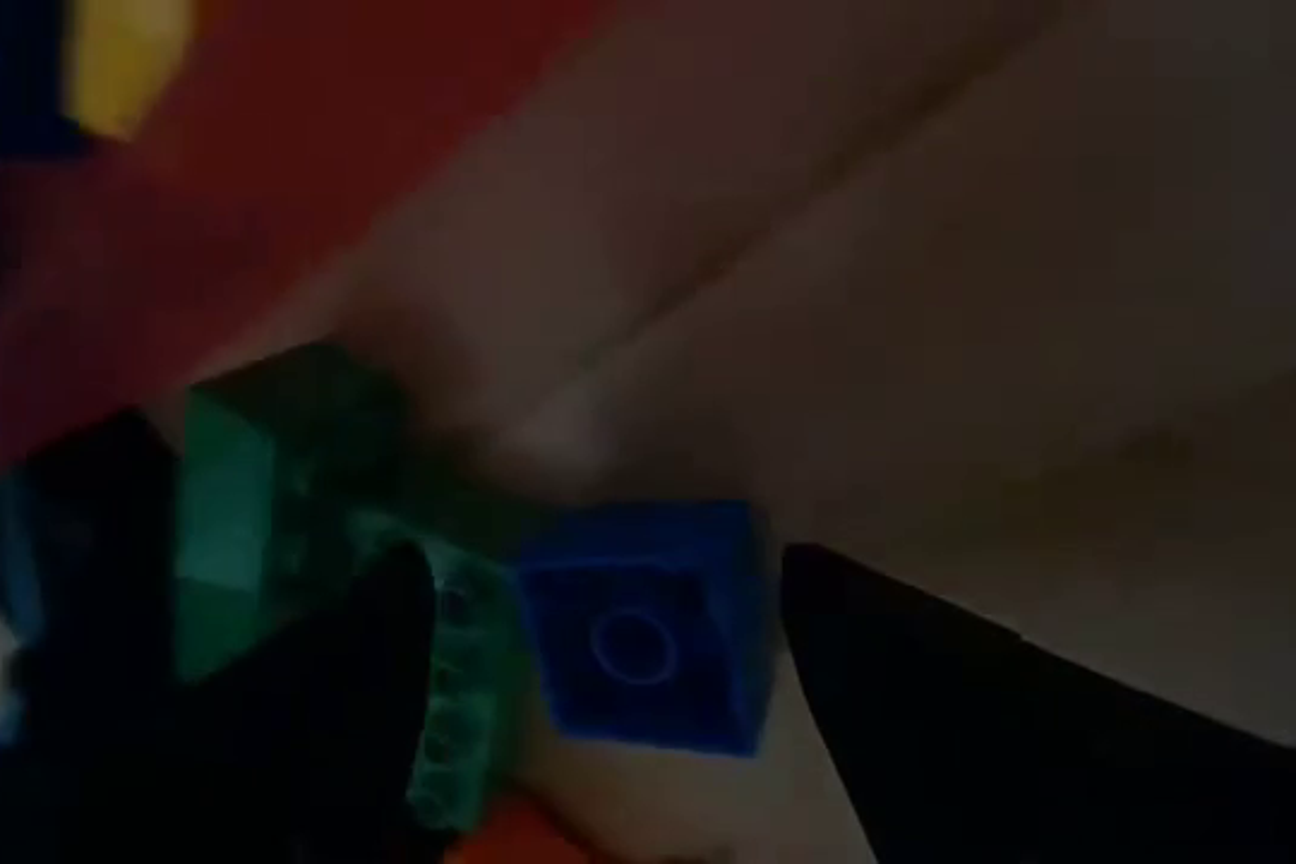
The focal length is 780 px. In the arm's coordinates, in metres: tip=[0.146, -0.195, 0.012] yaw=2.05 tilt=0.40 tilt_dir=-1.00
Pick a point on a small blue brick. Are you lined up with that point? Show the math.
Small blue brick: at (642, 649)
Where the gripper would land: (631, 550)
Gap right in the picture ~ 0.002 m
Gap up in the picture ~ -0.016 m
Picture right, in the arm's axes = (cos(yaw), sin(yaw)) = (cos(2.05), sin(2.05)) = (-0.461, 0.887)
Picture up, in the arm's axes = (-sin(yaw), cos(yaw)) = (-0.887, -0.461)
Move = gap right * picture right + gap up * picture up = 0.002 * (-0.461, 0.887) + (-0.016) * (-0.887, -0.461) = (0.013, 0.009) m
Target = tip + move = (0.146, -0.195) + (0.013, 0.009) = (0.159, -0.186) m
Length of the move = sqrt(0.013**2 + 0.009**2) = 0.016 m
Lined up (within 0.02 m)? 0.016 < 0.02, so yes
